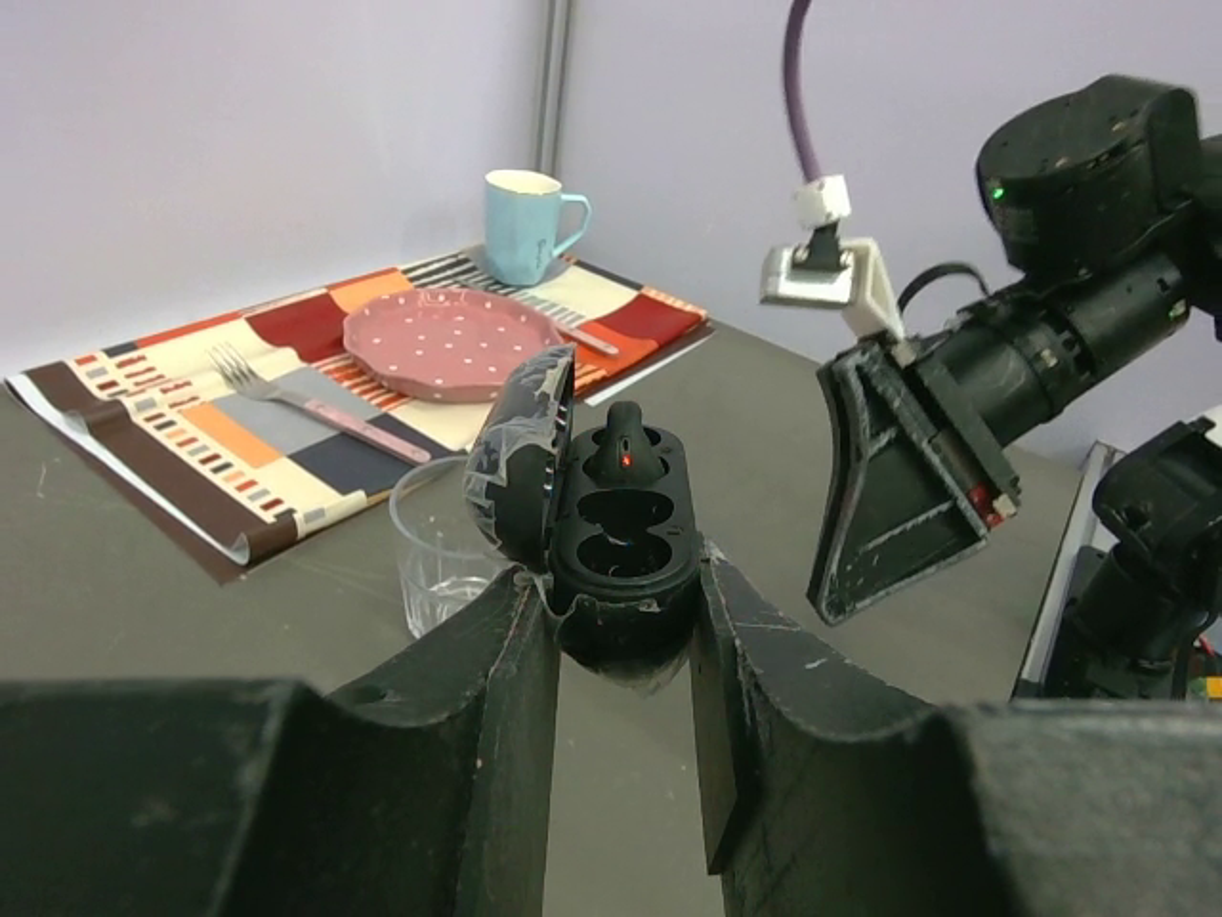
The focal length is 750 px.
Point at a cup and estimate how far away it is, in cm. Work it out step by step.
Pixel: (524, 201)
Edges: (538, 174), (538, 281)
Apparent span = 281 - 174 = 107 px
Physical span ≈ 11.9 cm
Distance = focal length * physical span / apparent span = 750 * 11.9 / 107 = 83.4 cm
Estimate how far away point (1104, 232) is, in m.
0.286
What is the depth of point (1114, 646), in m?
0.473
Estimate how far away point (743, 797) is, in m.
0.070
